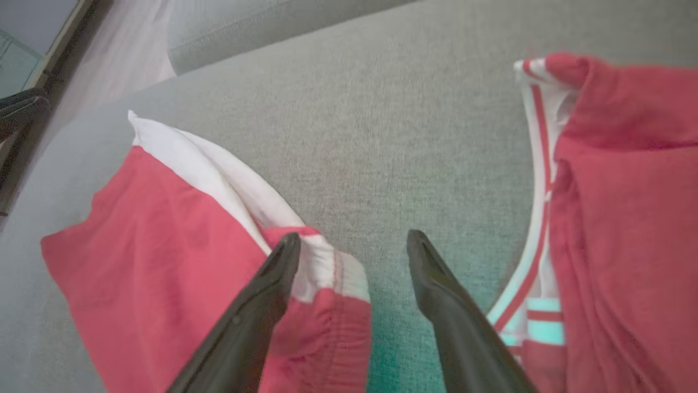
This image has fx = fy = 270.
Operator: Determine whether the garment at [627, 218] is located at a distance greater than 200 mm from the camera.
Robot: No
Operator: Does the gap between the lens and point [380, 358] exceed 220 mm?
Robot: No
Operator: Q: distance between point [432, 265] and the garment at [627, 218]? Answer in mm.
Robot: ~65 mm
